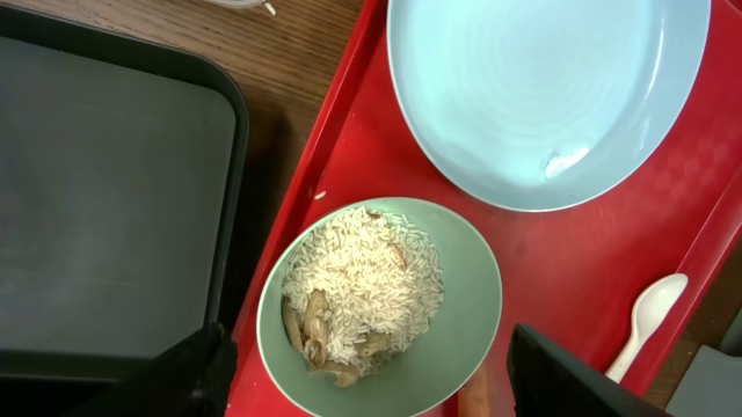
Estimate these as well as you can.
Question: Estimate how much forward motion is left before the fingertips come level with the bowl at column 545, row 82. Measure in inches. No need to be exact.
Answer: about 6 in

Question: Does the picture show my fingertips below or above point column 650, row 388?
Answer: above

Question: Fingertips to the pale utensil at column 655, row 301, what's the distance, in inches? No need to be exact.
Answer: about 11 in

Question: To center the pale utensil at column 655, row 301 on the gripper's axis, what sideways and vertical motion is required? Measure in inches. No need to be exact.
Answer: 8 in to the right, 4 in down

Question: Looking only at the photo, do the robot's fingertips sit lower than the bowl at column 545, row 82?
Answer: yes

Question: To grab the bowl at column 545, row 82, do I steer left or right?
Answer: right

